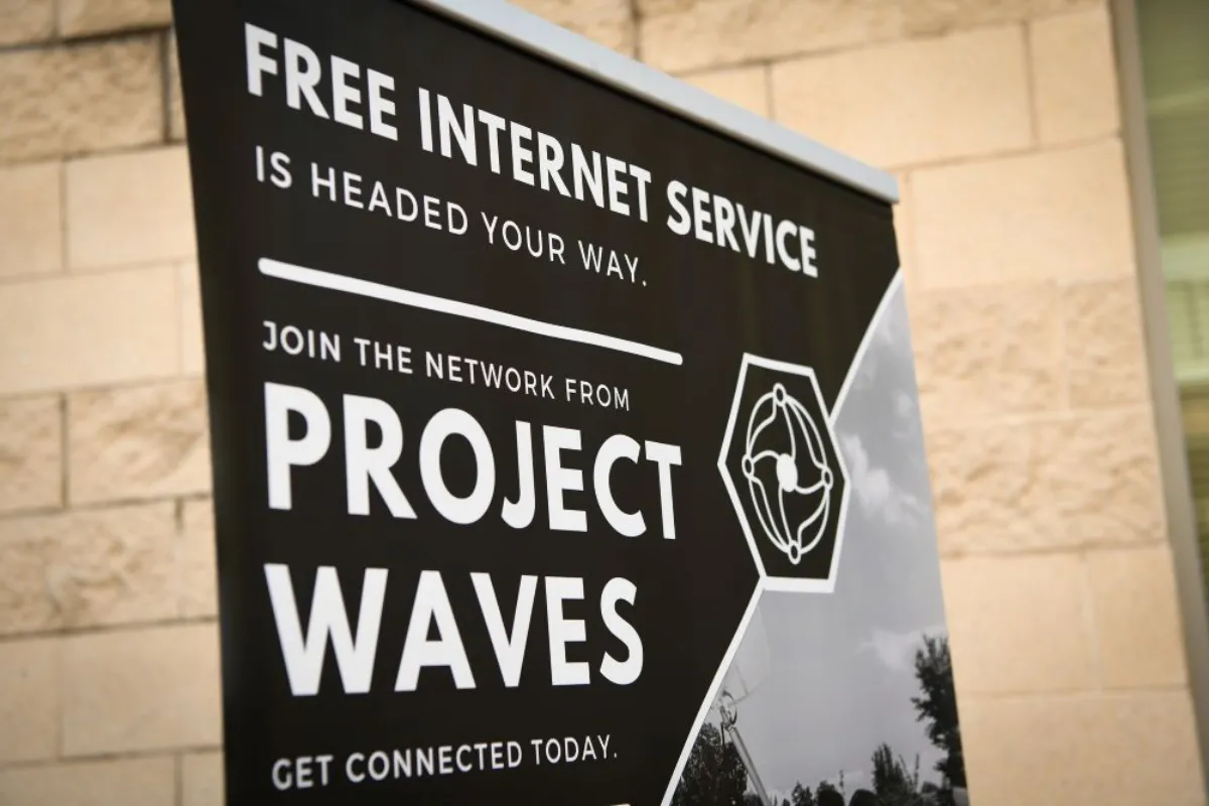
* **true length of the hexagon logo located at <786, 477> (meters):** 0.2
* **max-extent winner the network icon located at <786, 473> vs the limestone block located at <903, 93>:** limestone block
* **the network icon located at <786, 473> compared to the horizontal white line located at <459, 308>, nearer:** horizontal white line
